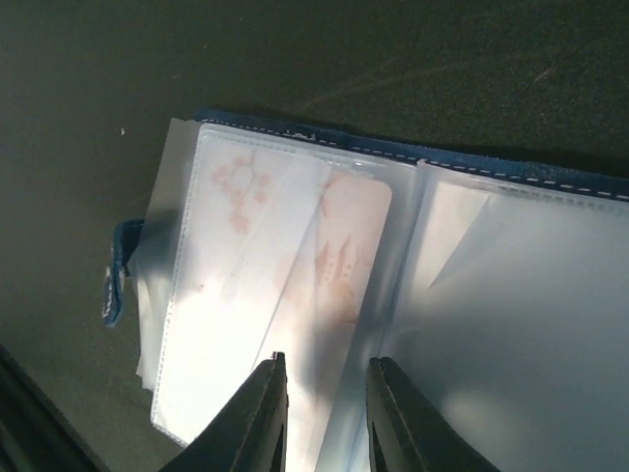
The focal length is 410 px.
From the viewpoint of this photo, point x=515, y=103 is 0.087 m away.
As far as I can tell, point x=215, y=387 is 0.116 m from the camera.
Point x=134, y=36 and point x=538, y=90 differ in depth, and the closer of them is point x=538, y=90.
The distance between the camera and point x=592, y=127 comes out to 0.080 m.
